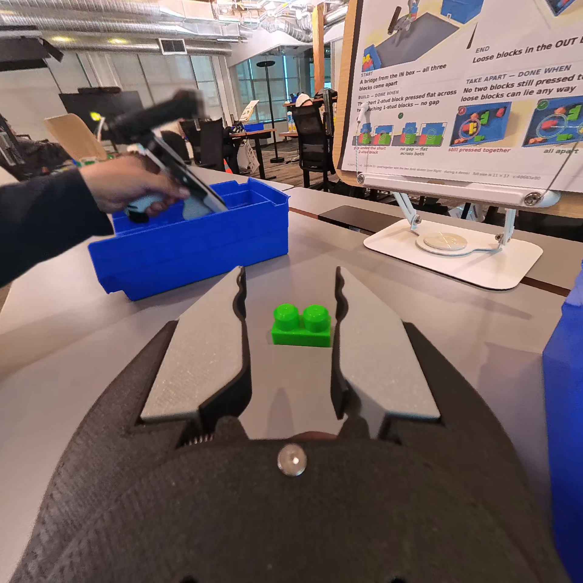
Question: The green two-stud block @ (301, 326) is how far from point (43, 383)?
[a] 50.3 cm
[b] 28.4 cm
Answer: b

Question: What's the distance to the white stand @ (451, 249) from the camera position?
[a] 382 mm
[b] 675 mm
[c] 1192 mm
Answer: a

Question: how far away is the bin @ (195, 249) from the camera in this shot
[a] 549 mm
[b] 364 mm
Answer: b

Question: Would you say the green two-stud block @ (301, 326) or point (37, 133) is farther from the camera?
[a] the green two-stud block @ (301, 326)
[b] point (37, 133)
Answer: b

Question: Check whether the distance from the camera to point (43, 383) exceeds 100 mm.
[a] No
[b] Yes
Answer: b

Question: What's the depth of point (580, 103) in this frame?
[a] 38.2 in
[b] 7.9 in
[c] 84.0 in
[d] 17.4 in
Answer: b

